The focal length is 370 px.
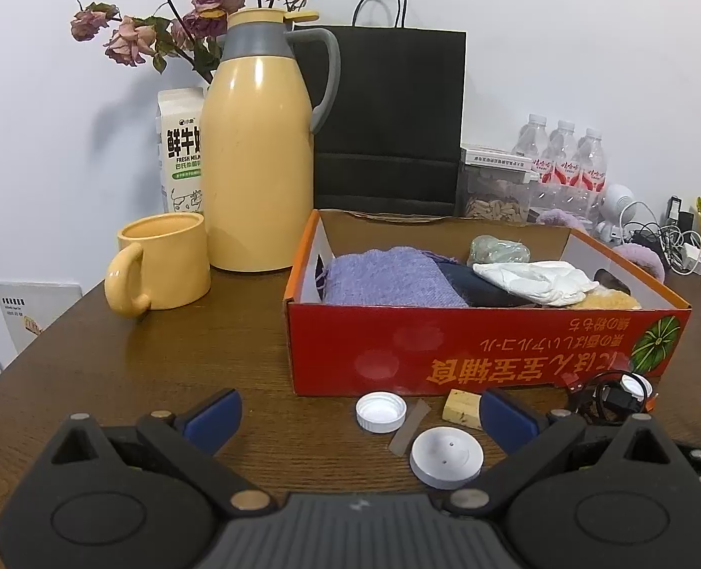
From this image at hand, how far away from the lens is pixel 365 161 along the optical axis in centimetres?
51.8

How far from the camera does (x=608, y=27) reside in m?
0.467

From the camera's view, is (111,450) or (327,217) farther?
(327,217)

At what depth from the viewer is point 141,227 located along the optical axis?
36.3 centimetres

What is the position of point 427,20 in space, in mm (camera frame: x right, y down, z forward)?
(126, -452, 511)

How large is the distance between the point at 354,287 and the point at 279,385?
9.6 centimetres

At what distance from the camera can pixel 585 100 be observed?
1.783ft

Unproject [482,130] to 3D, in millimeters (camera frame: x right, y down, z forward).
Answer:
(229, -272, 590)

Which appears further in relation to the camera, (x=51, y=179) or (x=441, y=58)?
(x=51, y=179)

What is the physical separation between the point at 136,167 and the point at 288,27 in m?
0.447

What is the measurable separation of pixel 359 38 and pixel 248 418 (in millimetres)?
503

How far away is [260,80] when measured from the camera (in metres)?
0.349

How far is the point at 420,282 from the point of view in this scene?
0.916 feet

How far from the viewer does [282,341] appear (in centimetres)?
29.9

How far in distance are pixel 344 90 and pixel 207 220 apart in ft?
0.876

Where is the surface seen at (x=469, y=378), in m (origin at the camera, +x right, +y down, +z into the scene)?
(0.077, 0.061, 0.229)

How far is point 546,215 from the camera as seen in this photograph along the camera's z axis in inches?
18.05

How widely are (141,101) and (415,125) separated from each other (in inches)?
20.22

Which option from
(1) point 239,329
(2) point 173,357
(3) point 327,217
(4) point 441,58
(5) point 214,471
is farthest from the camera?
(4) point 441,58

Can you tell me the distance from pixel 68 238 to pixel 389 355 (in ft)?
2.765

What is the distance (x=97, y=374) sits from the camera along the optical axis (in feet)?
0.793

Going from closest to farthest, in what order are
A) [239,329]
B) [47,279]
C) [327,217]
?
[239,329] < [327,217] < [47,279]

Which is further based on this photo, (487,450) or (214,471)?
(487,450)
